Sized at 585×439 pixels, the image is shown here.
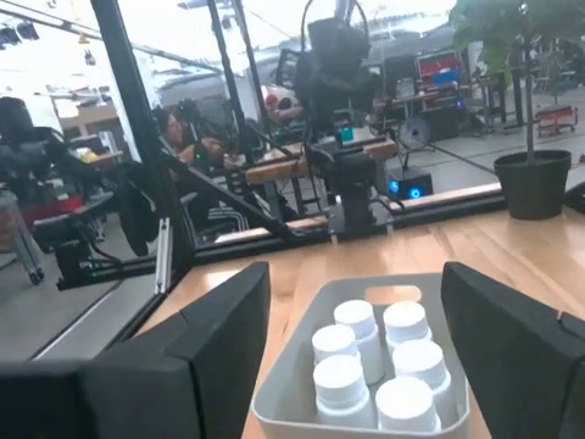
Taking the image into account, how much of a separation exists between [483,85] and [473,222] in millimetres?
4583

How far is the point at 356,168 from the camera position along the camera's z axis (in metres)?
0.68

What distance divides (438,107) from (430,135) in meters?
0.34

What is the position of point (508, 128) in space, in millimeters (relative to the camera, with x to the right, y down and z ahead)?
(2740, -1153, 4781)

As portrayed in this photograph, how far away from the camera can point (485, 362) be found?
0.08 m

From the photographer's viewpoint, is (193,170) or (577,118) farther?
(577,118)

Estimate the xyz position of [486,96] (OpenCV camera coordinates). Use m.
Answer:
(2.336, -1.474, 4.556)

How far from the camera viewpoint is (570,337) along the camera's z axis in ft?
0.20

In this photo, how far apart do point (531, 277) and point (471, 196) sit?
0.32m

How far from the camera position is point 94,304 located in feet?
9.61

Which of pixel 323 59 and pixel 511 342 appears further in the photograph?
pixel 323 59

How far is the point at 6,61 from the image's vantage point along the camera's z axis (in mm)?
4206

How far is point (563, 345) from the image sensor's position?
0.192 ft

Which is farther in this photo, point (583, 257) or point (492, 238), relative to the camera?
point (492, 238)

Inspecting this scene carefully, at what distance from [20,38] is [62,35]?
0.38 m

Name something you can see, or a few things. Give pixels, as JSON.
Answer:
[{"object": "basket", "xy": [360, 365]}]

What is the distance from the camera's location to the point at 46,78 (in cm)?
438.2

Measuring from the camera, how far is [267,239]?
0.82 metres
